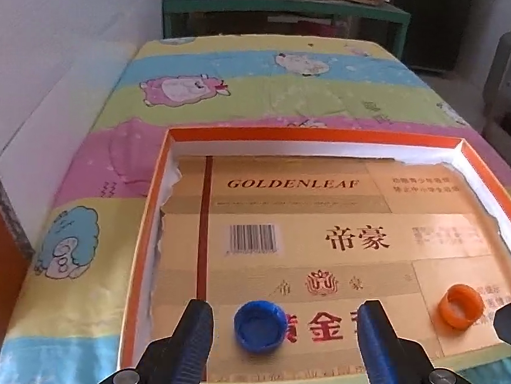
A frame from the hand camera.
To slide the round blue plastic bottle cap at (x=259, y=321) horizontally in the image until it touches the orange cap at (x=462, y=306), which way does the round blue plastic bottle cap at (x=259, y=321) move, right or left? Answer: right
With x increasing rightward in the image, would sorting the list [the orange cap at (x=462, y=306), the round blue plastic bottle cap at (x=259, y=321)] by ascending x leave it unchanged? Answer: no
